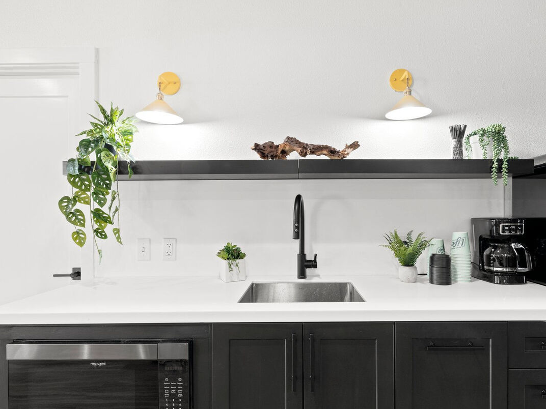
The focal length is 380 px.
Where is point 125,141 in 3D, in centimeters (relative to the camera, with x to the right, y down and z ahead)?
(-66, -28, 179)

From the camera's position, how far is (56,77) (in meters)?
2.17

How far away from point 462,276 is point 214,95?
154cm

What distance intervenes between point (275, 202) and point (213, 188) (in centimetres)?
34

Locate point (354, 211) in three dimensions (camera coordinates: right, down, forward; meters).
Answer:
(0.43, 0.04, 1.99)

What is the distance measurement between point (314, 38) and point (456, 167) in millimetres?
1003

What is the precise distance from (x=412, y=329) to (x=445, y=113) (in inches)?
48.7

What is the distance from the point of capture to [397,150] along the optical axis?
1977mm

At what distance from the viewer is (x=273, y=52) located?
2043mm

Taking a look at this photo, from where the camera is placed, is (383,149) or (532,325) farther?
(383,149)

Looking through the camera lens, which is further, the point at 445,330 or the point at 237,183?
the point at 237,183

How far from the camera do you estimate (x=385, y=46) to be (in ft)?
6.58

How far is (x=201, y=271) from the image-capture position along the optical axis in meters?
2.03

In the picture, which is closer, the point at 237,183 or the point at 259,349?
the point at 259,349

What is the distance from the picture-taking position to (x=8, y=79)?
2186mm

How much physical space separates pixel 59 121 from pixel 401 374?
2090 millimetres

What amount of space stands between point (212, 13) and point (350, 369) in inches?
73.2

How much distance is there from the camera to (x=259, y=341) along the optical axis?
130cm

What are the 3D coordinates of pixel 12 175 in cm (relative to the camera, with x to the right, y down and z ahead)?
(-140, -15, 217)

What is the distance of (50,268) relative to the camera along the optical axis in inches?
84.7

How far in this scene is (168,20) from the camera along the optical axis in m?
2.08

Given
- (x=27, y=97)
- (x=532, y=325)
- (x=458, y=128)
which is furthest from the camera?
(x=27, y=97)

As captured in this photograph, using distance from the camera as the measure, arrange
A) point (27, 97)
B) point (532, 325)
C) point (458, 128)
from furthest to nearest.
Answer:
point (27, 97), point (458, 128), point (532, 325)
